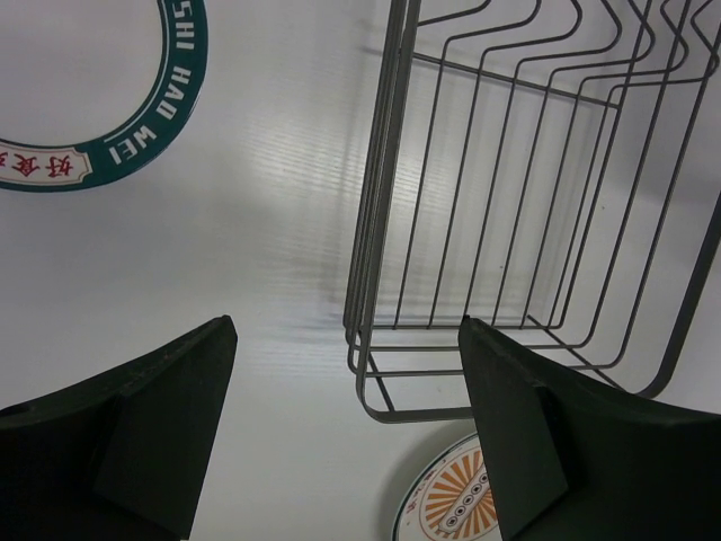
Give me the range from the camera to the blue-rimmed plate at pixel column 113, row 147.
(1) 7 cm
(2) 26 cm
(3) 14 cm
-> 2
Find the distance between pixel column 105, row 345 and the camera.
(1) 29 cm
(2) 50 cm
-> 1
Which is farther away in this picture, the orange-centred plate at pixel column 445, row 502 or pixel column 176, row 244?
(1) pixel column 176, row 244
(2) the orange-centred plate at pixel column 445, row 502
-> 2
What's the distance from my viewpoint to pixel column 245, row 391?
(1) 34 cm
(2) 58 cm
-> 1
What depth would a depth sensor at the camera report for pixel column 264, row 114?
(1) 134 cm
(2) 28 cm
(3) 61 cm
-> 2
